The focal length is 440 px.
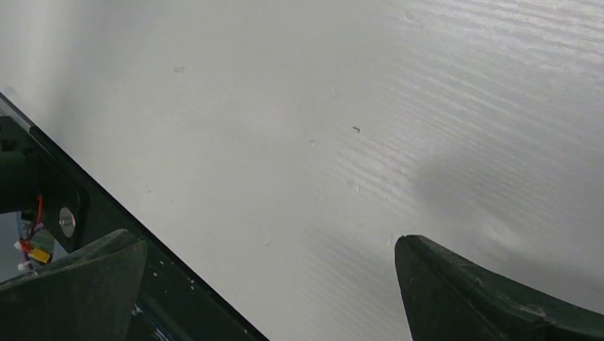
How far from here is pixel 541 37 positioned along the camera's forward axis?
0.173m

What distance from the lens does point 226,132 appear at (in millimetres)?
279

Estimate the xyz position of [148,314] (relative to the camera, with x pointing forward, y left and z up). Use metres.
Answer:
(0.348, 0.125, -0.118)

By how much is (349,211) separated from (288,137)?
0.178ft

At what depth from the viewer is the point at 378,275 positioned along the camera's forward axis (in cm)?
22.2

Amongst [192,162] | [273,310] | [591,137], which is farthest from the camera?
[192,162]

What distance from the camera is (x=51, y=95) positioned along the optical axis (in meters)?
0.420

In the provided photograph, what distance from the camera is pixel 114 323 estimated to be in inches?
4.68

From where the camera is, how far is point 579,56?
166 millimetres

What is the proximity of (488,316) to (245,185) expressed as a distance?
199 millimetres

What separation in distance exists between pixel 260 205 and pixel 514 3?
0.163 metres

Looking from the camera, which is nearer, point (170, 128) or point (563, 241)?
point (563, 241)

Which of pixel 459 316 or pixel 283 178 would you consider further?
pixel 283 178

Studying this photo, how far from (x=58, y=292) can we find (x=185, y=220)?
0.226 meters

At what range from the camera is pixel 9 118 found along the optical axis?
1.563ft

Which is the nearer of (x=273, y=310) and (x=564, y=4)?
(x=564, y=4)

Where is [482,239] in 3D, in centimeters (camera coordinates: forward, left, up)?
(19.1, -7.6, -2.9)

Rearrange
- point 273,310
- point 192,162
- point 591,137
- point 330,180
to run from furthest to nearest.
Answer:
1. point 192,162
2. point 273,310
3. point 330,180
4. point 591,137

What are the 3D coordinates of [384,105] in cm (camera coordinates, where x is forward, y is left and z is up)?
(21.3, -3.8, 3.0)

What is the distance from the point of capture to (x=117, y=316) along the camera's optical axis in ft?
0.398

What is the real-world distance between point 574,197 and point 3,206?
46.1 cm

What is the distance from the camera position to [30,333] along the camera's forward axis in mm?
78
